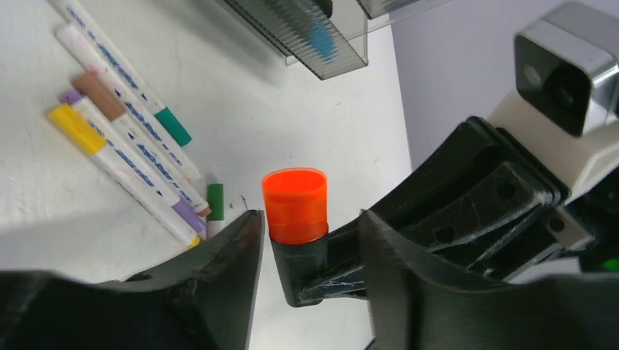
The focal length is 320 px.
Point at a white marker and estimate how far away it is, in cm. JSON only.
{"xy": [69, 36], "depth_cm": 18.5}
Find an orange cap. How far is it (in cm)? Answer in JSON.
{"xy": [293, 186], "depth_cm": 12.7}
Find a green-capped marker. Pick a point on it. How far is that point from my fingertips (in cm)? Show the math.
Where the fingertips would meet: pixel (311, 217), depth ≈ 14.9 cm
Green-capped marker: pixel (166, 118), depth ≈ 22.8 cm
Forward = object depth − fingertip depth = 22.8 − 14.9 = 7.9 cm
Right of the fingertips ≈ -10.5 cm
Down from the fingertips ≈ -6.1 cm
Total distance = √(forward² + right² + down²) = √(7.9² + (-10.5)² + (-6.1)²) = 14.5 cm
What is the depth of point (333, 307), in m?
0.39
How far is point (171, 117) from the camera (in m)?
0.23
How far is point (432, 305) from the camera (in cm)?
5.4
